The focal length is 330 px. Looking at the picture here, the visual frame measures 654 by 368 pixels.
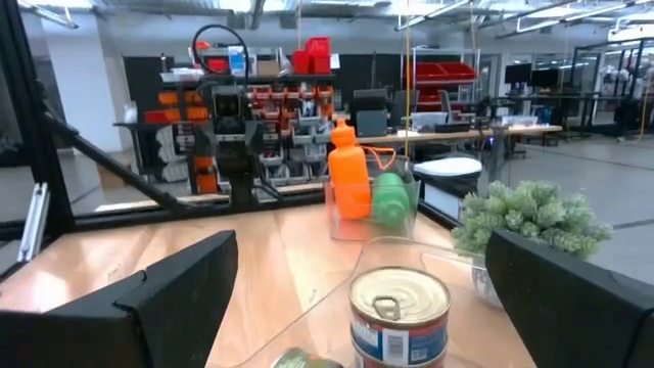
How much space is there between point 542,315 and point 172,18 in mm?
5894

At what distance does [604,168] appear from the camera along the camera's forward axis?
398.4cm

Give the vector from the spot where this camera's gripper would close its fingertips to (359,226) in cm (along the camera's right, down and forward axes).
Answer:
(4.3, 5.0, 47.1)

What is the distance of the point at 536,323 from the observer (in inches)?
3.27

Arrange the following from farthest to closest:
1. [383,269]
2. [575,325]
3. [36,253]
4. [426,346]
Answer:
1. [36,253]
2. [383,269]
3. [426,346]
4. [575,325]

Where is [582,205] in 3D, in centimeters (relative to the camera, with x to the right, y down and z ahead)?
(26.9, 2.0, 34.7)

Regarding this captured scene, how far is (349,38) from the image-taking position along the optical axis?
5.06 m

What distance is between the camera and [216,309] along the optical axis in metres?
0.09

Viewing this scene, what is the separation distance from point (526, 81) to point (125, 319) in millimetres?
5896

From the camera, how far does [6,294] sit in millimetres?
452

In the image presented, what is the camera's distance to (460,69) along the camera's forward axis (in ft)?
15.28

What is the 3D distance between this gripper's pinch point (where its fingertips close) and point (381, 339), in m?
0.18

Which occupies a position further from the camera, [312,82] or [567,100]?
[567,100]

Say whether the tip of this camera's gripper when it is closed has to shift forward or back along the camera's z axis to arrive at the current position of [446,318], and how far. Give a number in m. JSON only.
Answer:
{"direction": "forward", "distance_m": 0.150}

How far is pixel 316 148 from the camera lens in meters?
2.42

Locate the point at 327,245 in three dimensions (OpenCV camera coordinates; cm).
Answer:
(-0.2, 10.0, 56.9)

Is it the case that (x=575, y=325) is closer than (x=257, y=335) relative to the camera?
Yes

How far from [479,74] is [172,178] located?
4.63m

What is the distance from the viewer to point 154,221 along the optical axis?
70.1 centimetres

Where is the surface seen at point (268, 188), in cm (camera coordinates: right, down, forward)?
(-14.7, 0.3, 80.4)

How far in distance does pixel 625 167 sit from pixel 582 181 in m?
1.02

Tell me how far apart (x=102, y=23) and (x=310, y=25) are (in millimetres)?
2965

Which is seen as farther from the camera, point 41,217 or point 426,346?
point 41,217

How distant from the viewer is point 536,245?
9.0 cm

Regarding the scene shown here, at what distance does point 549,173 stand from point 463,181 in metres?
2.52

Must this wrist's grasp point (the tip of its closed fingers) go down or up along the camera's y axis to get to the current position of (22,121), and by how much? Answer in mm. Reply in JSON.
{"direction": "up", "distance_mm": 137}

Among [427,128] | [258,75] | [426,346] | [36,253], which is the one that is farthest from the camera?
[427,128]
